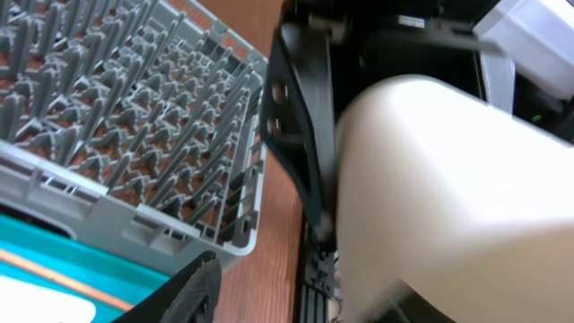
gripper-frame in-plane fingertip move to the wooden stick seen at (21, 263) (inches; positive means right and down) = (-9.7, 5.1)
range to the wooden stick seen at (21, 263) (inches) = 10.5
